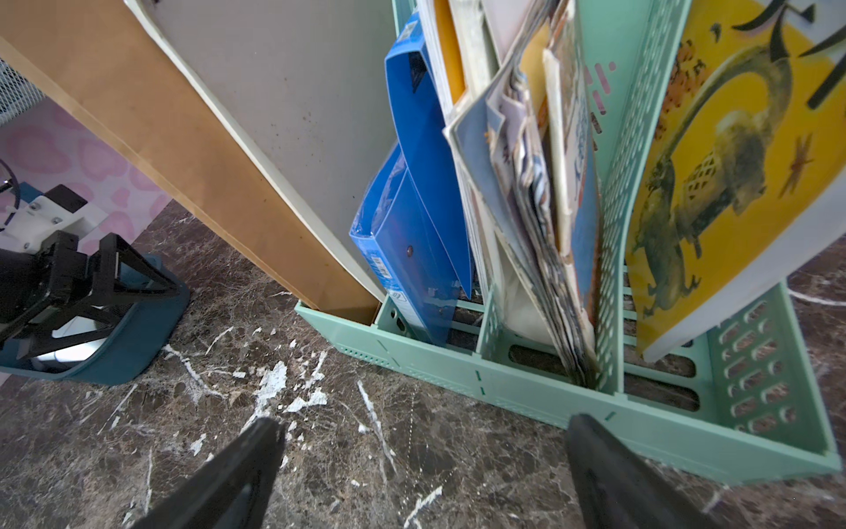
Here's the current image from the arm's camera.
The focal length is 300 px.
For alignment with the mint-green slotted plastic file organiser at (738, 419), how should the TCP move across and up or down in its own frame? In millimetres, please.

Right 206mm, then down 81mm.

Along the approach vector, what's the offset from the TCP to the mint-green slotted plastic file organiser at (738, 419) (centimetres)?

6.9cm.

